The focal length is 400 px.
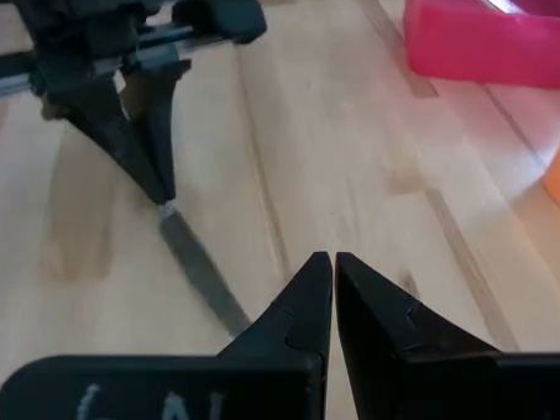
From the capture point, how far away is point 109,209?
0.873 ft

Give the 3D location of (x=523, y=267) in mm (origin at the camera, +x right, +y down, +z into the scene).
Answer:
(152, 36, 244)

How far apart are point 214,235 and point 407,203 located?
13.0cm

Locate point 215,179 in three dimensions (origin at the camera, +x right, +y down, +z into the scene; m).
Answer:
(-0.044, -0.021, 0.283)

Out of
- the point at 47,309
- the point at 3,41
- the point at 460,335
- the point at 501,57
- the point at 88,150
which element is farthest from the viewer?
the point at 3,41

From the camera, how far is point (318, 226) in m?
0.26

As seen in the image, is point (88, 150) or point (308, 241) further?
point (88, 150)

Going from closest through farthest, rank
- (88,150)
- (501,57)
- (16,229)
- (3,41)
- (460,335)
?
(460,335) < (16,229) < (88,150) < (501,57) < (3,41)

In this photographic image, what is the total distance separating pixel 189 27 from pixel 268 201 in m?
0.12

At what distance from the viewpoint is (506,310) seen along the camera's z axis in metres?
0.23

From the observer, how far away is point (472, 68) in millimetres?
343

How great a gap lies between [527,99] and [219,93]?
0.876ft

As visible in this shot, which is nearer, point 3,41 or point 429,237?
point 429,237

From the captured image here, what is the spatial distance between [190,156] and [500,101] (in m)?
0.26

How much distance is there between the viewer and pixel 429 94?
34.2 cm

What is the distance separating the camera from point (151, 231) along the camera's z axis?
0.26 metres

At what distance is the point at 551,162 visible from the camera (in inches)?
10.61

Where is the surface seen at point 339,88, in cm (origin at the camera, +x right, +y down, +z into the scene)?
(5.1, -10.5, 34.4)

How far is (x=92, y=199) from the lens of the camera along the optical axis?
271 millimetres

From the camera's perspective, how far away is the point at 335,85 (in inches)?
13.65

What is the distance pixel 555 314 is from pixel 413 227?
9.5cm

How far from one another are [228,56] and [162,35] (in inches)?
6.13

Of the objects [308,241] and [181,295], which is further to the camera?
[308,241]
